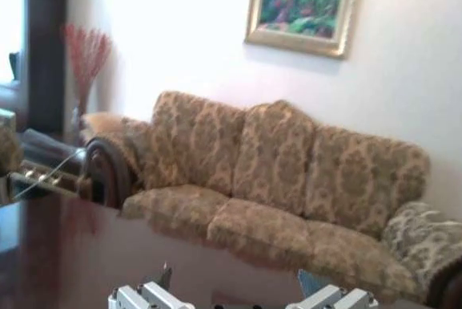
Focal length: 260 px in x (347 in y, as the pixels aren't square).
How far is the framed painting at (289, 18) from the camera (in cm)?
200.6
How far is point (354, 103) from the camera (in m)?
2.050
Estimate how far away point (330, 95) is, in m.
2.089
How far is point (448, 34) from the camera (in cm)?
185.2
